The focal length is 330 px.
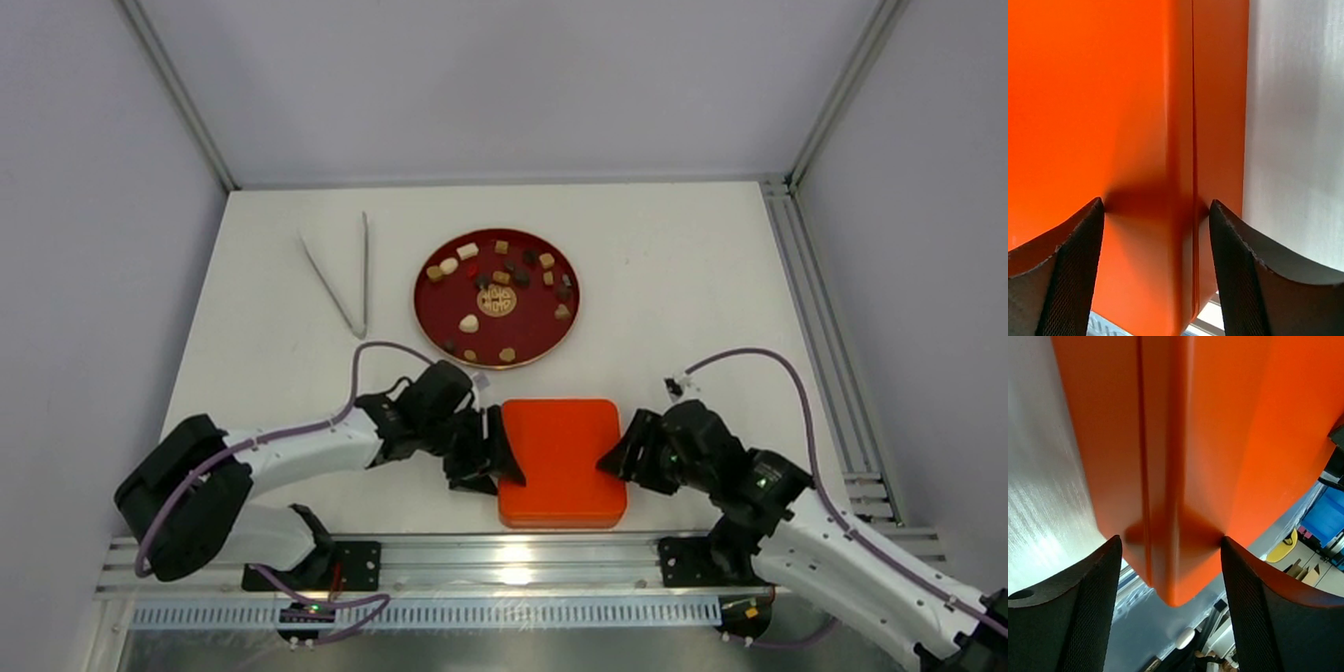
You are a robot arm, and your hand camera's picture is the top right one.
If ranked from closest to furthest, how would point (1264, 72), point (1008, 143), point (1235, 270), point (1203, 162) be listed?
1. point (1235, 270)
2. point (1203, 162)
3. point (1264, 72)
4. point (1008, 143)

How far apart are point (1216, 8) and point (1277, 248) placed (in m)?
0.09

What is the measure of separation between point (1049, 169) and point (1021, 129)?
28 mm

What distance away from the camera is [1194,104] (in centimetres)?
12.4

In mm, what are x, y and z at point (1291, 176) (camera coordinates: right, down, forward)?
(58, 4, 166)

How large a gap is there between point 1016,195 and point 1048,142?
0.06 meters

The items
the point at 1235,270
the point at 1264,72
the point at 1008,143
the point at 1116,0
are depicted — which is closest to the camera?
the point at 1235,270

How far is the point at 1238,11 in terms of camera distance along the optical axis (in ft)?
0.46

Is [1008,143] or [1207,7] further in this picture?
[1008,143]

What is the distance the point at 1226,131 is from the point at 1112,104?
2.12 inches

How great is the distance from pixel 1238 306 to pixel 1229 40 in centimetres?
10.5

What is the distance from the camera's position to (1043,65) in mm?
145

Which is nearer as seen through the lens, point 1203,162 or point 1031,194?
point 1203,162

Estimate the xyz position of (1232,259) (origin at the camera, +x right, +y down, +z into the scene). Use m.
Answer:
(0.016, 0.027, 0.096)

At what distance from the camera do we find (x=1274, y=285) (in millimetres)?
61

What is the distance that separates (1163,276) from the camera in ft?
0.46

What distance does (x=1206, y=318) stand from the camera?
23.4 centimetres

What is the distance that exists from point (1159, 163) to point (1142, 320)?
3.22 inches

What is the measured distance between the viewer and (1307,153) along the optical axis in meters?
0.16

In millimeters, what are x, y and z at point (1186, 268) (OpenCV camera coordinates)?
(4, 43, 139)

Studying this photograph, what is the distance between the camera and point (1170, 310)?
0.470 feet

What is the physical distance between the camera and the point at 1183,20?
0.11m

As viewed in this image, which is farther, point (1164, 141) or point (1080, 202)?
point (1080, 202)
